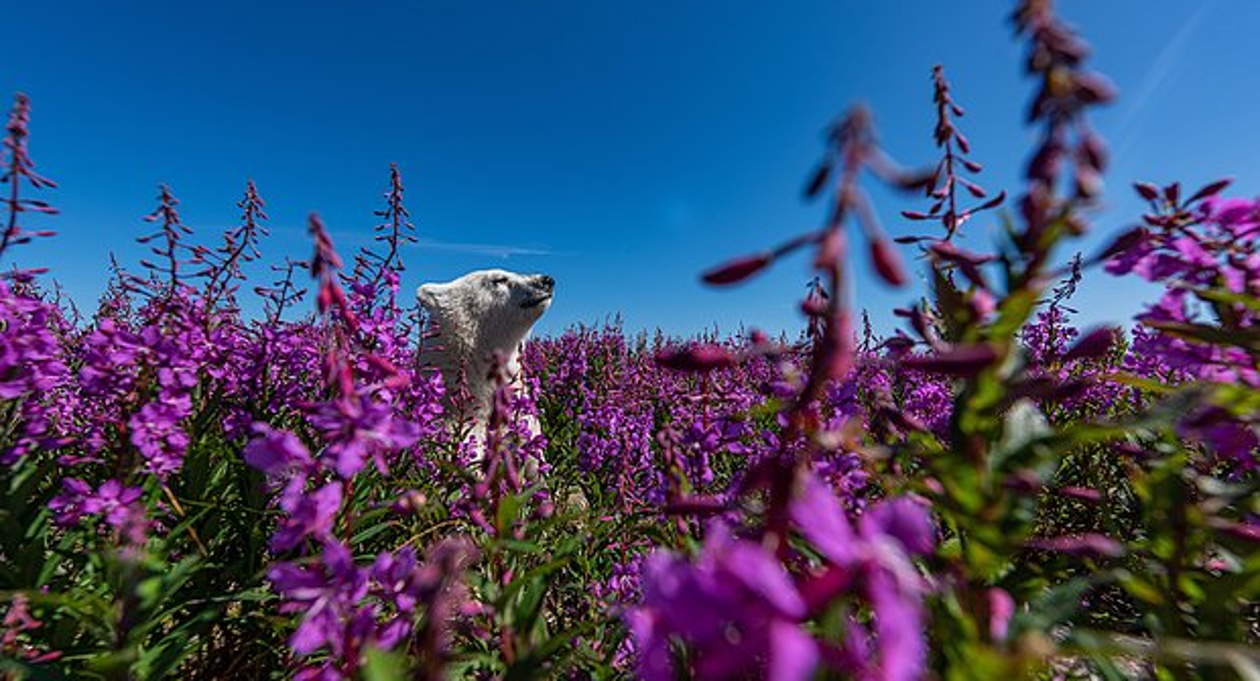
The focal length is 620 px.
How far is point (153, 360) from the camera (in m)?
0.84
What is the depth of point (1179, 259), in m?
0.63
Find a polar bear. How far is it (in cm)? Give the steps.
Location: (480, 330)
Edge pixels: (448, 401), (509, 273)
Apparent size = √((509 - 448)² + (401 - 273)²) = 142 px
True size ≈ 55.0 cm
Distance = focal length × true size / apparent size = 620 × 55.0 / 142 = 240.1 cm
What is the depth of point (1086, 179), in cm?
40.8
